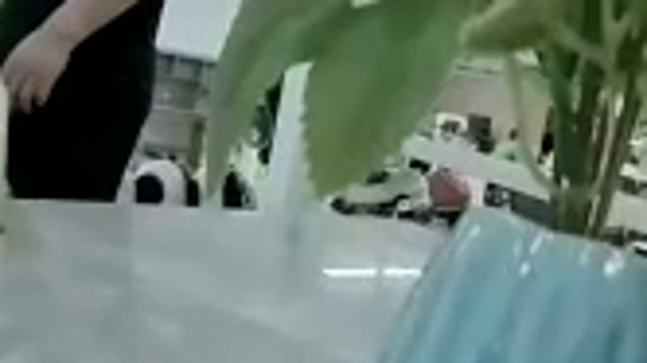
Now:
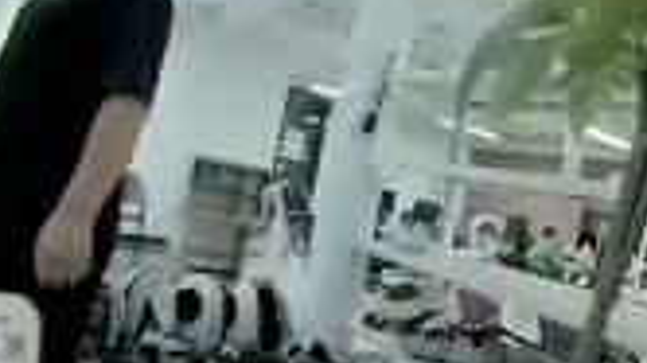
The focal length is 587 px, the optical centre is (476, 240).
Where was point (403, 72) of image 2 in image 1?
out of view
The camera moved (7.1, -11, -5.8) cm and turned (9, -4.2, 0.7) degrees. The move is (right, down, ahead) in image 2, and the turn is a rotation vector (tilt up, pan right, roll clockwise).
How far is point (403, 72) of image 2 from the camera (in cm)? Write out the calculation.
In image 1: out of view, so can't triangulate
Estimated depth: about 288.0 cm
